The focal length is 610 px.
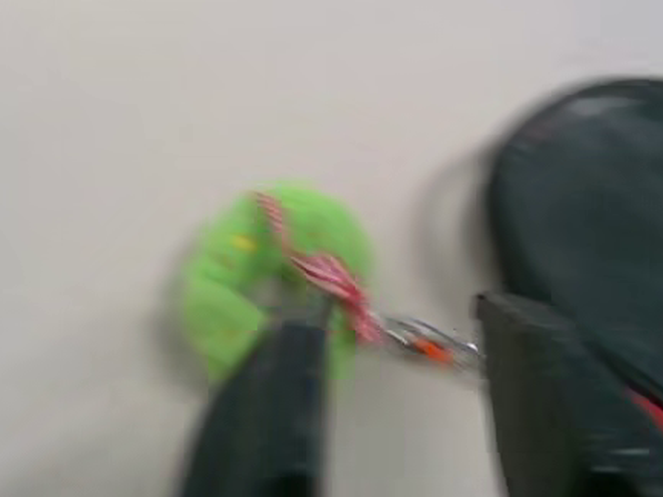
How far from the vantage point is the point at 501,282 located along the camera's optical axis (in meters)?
0.216

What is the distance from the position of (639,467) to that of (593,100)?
0.231 metres

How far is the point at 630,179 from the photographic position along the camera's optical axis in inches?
9.12

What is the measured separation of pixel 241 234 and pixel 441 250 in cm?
7.7

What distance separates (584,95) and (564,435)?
0.229 meters

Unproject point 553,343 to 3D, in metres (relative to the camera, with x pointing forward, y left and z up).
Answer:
(0.082, -0.030, -0.013)

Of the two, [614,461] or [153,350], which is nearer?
[614,461]

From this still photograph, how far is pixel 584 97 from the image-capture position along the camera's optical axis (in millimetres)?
263

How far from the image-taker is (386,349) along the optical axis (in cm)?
19.0

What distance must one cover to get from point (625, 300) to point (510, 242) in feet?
0.134

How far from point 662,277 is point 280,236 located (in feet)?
0.419

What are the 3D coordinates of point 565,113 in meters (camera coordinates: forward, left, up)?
(0.257, -0.100, 0.058)

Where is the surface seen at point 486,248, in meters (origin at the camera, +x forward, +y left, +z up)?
(0.230, -0.059, 0.000)

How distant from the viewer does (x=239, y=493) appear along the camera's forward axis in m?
0.065

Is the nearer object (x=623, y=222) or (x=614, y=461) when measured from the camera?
(x=614, y=461)

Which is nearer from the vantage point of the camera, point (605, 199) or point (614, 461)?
point (614, 461)

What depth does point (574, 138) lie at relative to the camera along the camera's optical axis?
0.246m

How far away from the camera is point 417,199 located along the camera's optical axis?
248mm

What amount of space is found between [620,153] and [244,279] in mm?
159

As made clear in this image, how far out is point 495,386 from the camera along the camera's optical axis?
3.87 inches

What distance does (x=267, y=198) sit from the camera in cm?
20.6
